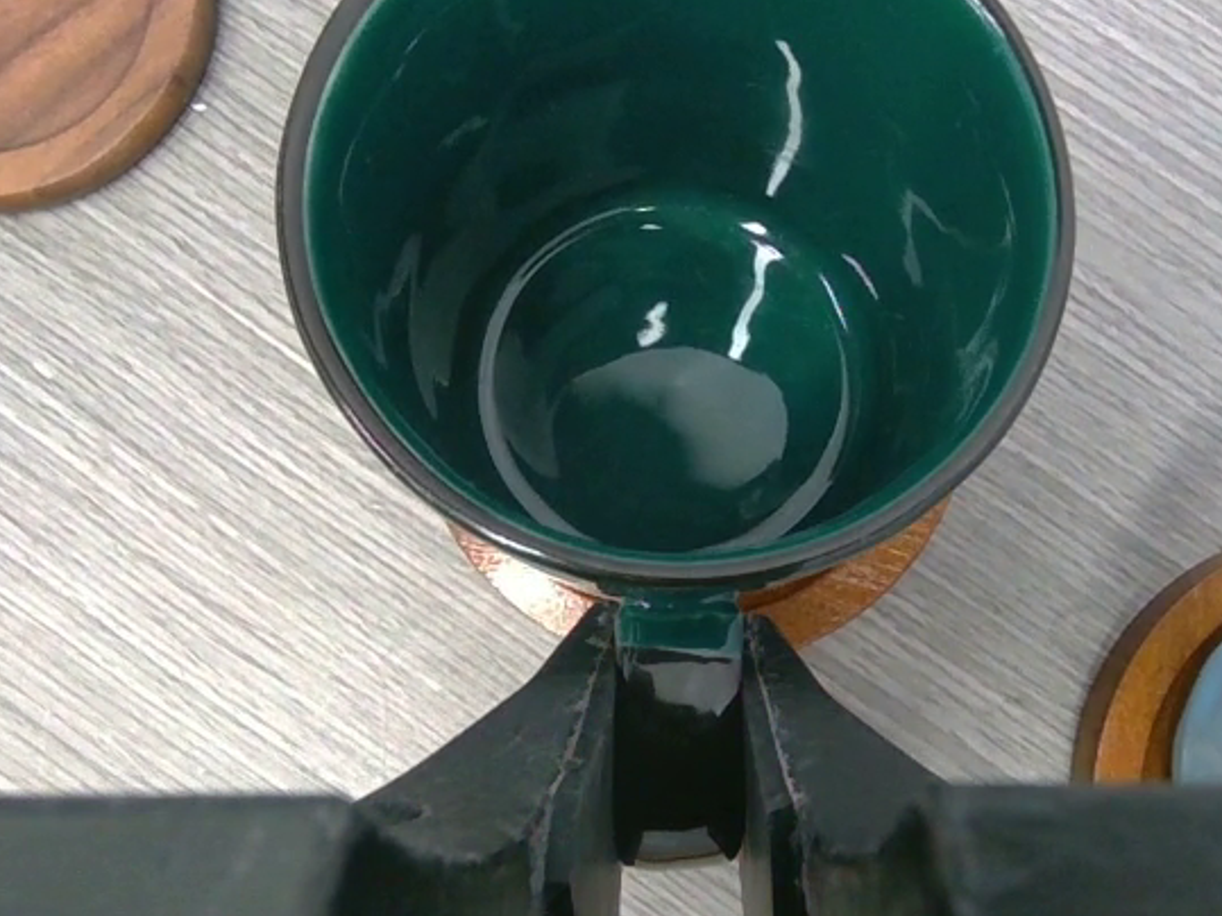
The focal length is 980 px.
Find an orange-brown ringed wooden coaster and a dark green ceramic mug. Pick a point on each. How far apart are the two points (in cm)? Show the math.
Orange-brown ringed wooden coaster: pixel (1202, 606), depth: about 19.0 cm
Dark green ceramic mug: pixel (674, 193), depth: about 16.1 cm
Gap in the image plane: about 12.4 cm
Depth gap = 19.0 - 16.1 = 2.9 cm
Total distance = sqrt(gap in the image plane^2 + depth gap^2) = sqrt(12.4^2 + 2.9^2) = 12.7 cm
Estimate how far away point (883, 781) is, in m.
0.08
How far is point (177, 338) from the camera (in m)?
0.20
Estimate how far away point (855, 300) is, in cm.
15.6
